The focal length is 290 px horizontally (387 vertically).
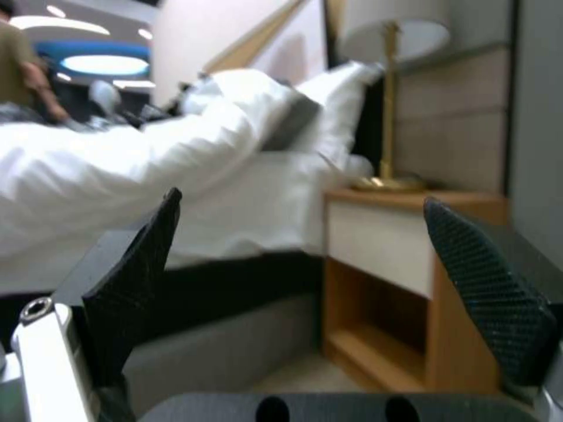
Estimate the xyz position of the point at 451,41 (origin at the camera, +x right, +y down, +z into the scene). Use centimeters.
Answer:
(51.4, -38.3, 84.0)

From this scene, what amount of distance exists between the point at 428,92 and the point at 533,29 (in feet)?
0.885

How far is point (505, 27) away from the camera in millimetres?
733

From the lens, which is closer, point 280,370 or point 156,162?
point 156,162

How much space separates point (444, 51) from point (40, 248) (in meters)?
1.087

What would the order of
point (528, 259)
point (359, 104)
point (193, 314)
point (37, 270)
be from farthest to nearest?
point (359, 104), point (193, 314), point (37, 270), point (528, 259)

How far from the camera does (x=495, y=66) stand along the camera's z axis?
768mm

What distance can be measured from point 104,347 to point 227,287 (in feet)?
2.280

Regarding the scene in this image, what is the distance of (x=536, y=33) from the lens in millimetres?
696

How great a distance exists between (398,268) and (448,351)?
16.9cm

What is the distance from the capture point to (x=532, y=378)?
2.94 inches

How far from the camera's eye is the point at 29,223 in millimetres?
484

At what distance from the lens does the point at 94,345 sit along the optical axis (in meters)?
0.072

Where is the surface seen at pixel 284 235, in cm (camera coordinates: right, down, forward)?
(1.0, 5.0, 80.4)

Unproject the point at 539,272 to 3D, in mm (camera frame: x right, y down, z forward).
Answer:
(70, 12, 75)

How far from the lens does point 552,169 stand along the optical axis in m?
0.682

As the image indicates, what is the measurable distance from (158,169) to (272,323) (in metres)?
0.488

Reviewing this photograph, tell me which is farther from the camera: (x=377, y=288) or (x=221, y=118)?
(x=377, y=288)

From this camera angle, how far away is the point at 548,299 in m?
0.068

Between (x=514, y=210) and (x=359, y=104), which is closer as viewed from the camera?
(x=514, y=210)

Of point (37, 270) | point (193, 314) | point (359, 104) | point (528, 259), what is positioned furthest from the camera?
point (359, 104)

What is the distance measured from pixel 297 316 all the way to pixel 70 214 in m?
0.666

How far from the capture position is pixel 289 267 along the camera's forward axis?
2.833 ft
